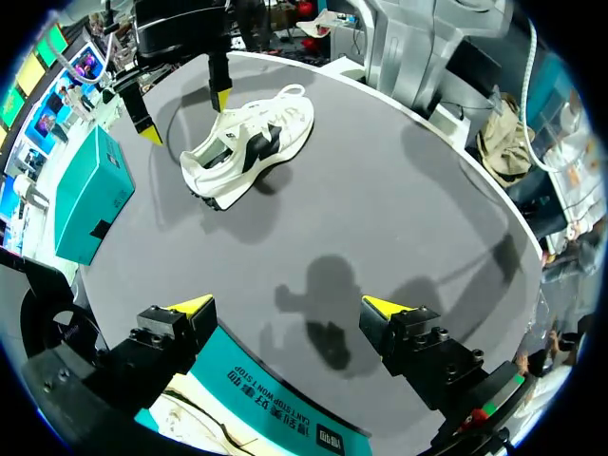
Prompt: How far does the spot at <142, 287> lie from the point of view of this shot (centimetres)? Format: JSON
Response: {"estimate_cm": 32}

Prompt: How much distance separates the camera from the spot at <340, 326> (centimetres)? Format: JSON
Response: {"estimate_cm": 28}

Prompt: Estimate how far from the lens the spot at <319, 292> is. In centimetres, please. Format: JSON
Response: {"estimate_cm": 30}

Prompt: How far from the camera would you say the spot at <257, 354> is (centimetres)? Format: JSON
Response: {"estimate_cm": 27}

Prompt: How much farther from the viewer is the spot at <328, 74> than the spot at <217, 199> (centimetres)? Format: JSON
Response: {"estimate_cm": 14}

Prompt: Could you work out the distance between the spot at <213, 388> and the spot at <328, 74> (centimetres)? Format: JSON
Response: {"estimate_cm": 73}

